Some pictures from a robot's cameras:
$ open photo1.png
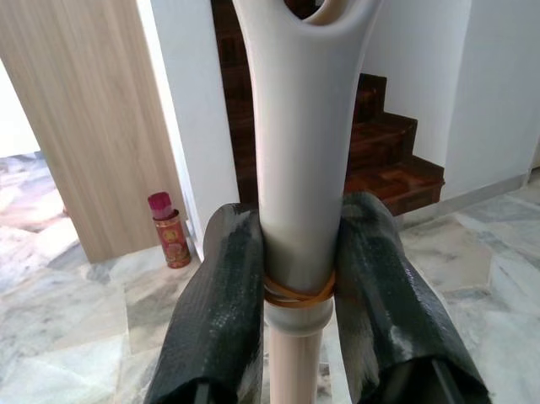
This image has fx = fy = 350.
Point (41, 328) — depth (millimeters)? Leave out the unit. 1133
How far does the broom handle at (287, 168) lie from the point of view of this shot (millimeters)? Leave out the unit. 72
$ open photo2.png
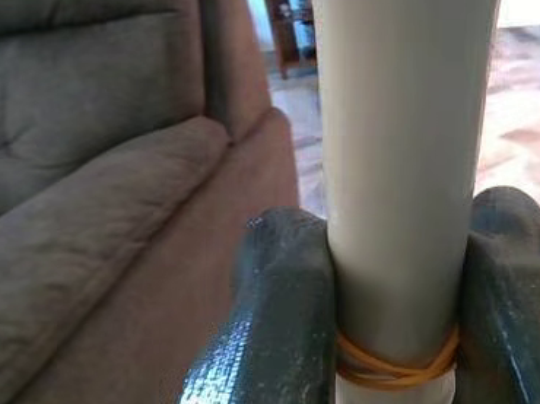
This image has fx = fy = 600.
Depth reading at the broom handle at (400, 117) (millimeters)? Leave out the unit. 68
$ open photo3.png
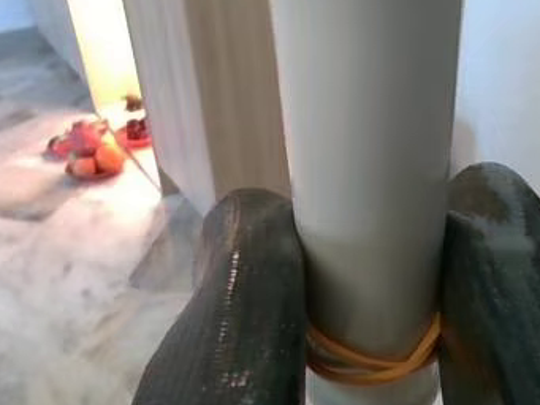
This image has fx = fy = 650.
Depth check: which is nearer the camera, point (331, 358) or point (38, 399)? point (331, 358)
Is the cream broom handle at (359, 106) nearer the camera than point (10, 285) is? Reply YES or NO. YES
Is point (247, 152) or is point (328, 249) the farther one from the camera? point (247, 152)
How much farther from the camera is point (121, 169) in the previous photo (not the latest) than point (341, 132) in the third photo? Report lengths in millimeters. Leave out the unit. 819
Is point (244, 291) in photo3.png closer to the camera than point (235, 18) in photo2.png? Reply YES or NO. YES
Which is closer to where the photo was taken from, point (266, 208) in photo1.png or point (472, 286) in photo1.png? point (266, 208) in photo1.png
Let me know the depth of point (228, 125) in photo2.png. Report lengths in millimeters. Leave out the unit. 1042
